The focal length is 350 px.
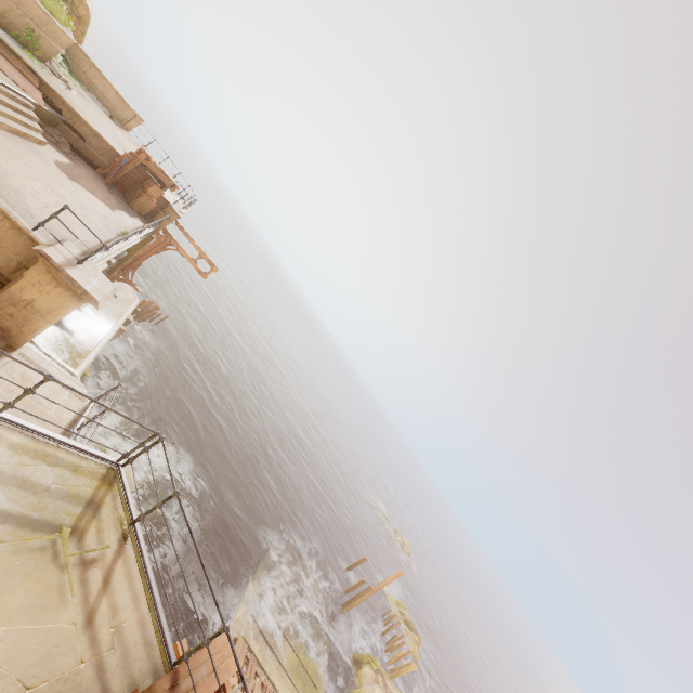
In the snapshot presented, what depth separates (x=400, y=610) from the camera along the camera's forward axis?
38.1 m

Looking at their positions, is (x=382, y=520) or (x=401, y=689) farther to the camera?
(x=382, y=520)

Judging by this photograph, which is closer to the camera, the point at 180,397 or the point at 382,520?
the point at 180,397

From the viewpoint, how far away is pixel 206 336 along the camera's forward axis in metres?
40.7

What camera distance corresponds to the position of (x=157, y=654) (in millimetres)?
5090

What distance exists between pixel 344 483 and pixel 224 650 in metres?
52.9

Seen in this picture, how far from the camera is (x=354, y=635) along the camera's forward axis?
27.9 m

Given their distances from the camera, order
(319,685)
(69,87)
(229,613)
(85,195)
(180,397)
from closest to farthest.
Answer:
1. (85,195)
2. (69,87)
3. (229,613)
4. (319,685)
5. (180,397)

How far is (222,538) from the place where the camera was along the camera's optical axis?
20781 mm

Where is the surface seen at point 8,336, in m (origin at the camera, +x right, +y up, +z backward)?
(-7.87, 0.24, -8.06)

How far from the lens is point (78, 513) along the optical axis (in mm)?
5340

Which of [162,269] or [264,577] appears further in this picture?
[162,269]

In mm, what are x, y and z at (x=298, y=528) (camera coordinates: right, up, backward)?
(-4270, -16167, -30703)

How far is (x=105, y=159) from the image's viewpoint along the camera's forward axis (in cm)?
1444

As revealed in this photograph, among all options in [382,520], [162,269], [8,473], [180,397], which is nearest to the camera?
[8,473]

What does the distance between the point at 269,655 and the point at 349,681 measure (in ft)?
30.6

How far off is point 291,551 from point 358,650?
28.8 ft

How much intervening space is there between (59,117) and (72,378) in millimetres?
9283

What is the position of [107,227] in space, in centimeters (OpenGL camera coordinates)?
(-817, 406, -1185)

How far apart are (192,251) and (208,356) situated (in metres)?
33.1

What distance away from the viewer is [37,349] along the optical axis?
37.0 feet

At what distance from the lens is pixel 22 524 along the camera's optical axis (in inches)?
180

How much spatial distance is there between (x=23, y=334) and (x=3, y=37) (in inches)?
377
